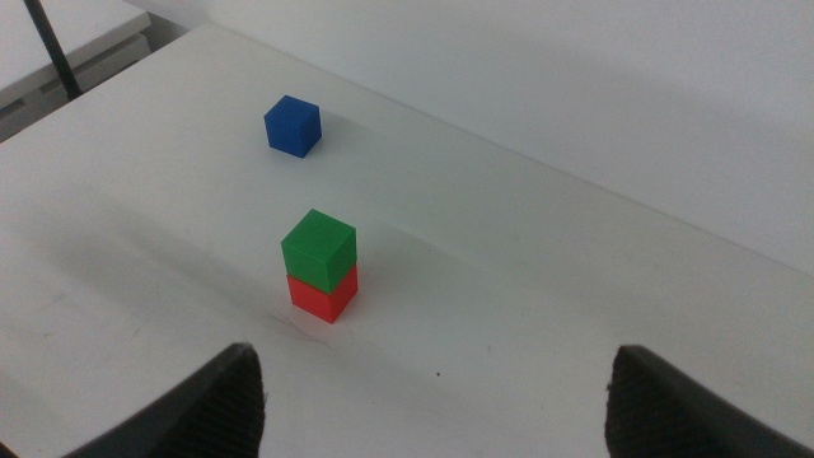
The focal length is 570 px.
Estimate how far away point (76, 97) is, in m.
0.819
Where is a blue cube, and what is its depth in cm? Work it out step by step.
Position in the image: (293, 116)
Endpoints: (264, 115), (319, 135)
Apparent size = √((319 − 264)² + (135 − 115)²) = 59 px
True size ≈ 7.3 cm
Depth = focal length × true size ÷ apparent size = 570 × 7.3 ÷ 59 = 70.5 cm
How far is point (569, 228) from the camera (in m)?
0.686
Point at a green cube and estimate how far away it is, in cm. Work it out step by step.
Position in the image: (318, 243)
Endpoints: (287, 235), (352, 266)
Apparent size = √((352 − 287)² + (266 − 235)²) = 72 px
True size ≈ 7.1 cm
Depth = focal length × true size ÷ apparent size = 570 × 7.1 ÷ 72 = 56.2 cm
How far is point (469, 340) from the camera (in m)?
0.584
